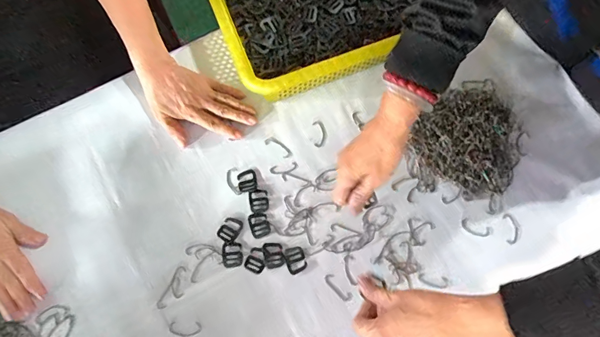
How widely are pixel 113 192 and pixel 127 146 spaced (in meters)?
0.066

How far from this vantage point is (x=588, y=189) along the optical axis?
54.0 centimetres

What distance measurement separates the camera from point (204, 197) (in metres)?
0.535

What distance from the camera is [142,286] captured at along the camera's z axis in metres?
0.503

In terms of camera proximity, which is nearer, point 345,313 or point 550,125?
point 345,313

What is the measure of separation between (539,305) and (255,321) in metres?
0.307

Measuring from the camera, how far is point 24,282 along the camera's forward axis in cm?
49.6

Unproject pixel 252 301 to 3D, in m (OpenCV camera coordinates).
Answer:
(-0.059, 0.166, 0.492)

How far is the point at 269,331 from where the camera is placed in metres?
0.483

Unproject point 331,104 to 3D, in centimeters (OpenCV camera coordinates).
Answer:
(4.6, -9.5, 58.1)

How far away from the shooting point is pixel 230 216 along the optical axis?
1.724ft

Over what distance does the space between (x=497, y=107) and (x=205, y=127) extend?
41.0 centimetres

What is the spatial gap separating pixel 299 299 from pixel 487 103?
37.4 centimetres

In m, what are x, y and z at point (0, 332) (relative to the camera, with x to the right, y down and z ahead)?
(-0.366, 0.200, 0.483)

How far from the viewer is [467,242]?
520 mm

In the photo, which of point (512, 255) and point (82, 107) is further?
point (82, 107)

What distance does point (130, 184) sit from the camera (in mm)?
544

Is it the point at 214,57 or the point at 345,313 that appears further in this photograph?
the point at 214,57

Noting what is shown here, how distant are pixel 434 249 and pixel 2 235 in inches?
21.77

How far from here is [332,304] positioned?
493 millimetres

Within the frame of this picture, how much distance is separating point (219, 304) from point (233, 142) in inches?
8.55
